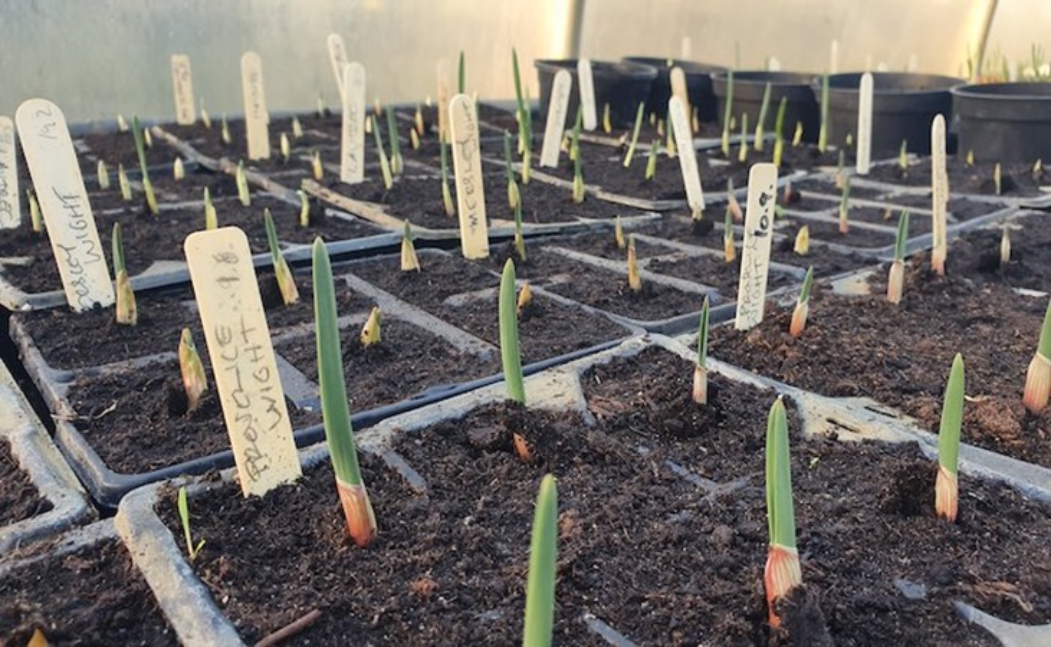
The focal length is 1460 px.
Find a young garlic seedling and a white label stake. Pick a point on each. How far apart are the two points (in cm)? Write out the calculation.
Young garlic seedling: at (337, 404), depth ≈ 43.6 cm
White label stake: at (242, 360), depth ≈ 45.9 cm
Difference across the image ≈ 3.5 cm
Depth difference = 45.9 − 43.6 = 2.3 cm
Total distance = √(difference across the image² + depth difference²) = √(3.5² + 2.3²) = 4.2 cm
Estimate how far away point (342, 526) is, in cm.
46.9
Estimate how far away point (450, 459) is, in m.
0.52
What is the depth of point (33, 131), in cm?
61.9
